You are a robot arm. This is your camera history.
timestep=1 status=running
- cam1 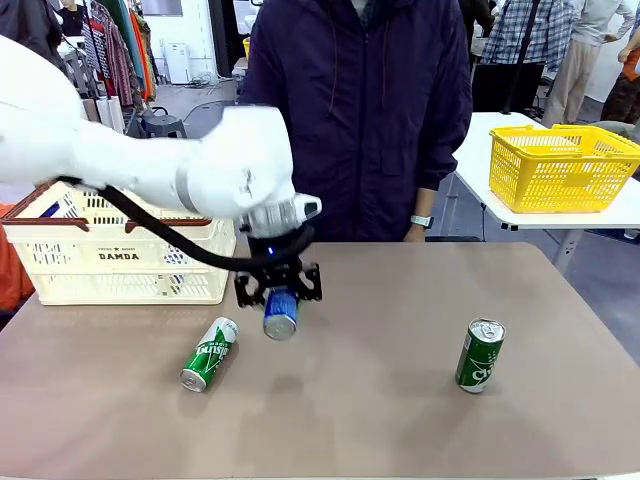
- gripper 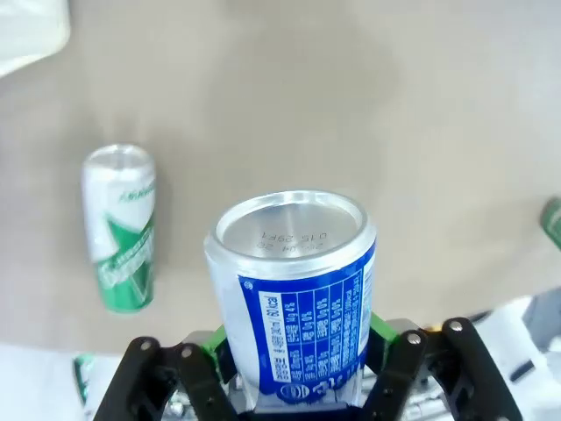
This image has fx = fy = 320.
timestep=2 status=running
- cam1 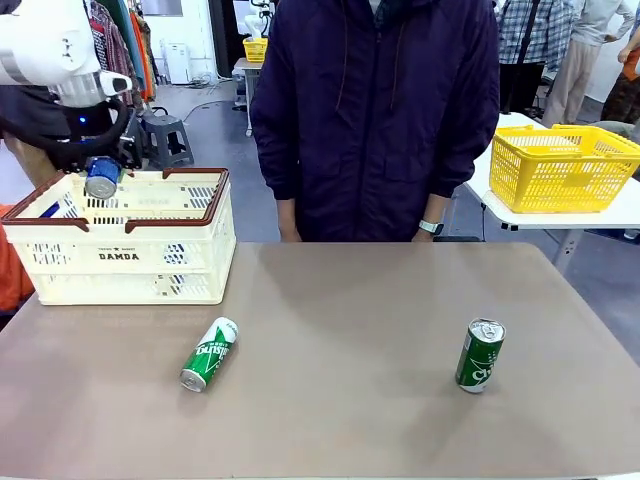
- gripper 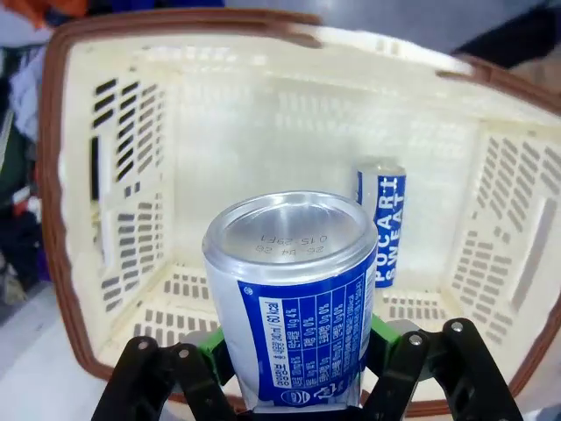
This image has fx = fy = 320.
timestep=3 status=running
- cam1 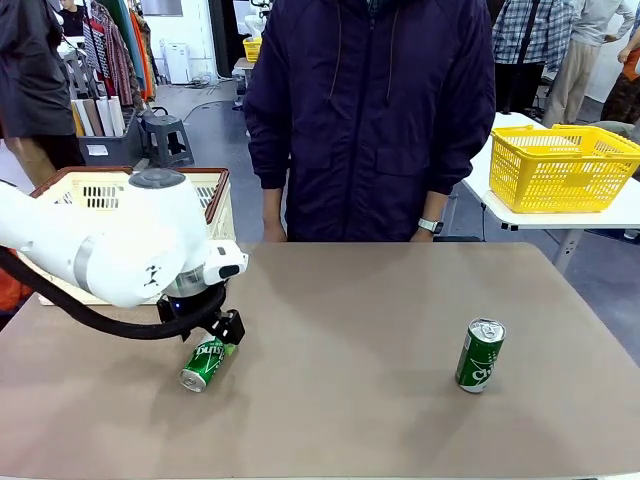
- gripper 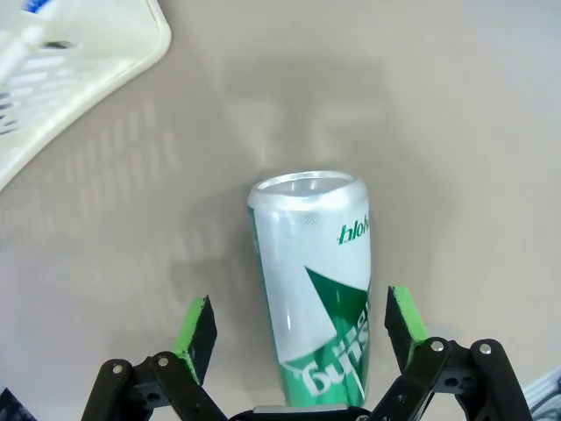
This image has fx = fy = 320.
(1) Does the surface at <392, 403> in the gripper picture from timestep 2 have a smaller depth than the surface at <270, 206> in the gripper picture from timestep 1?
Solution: Yes
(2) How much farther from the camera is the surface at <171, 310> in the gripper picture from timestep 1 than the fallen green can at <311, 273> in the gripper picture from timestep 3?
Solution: 189 mm
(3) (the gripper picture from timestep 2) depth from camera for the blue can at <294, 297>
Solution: 80 mm
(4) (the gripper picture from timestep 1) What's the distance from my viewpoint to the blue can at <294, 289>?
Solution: 77 mm
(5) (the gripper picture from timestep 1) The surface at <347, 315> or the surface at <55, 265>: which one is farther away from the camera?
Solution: The surface at <55, 265>
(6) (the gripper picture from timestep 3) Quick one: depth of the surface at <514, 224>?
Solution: 162 mm
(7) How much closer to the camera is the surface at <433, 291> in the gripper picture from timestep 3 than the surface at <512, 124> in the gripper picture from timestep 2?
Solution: 77 mm
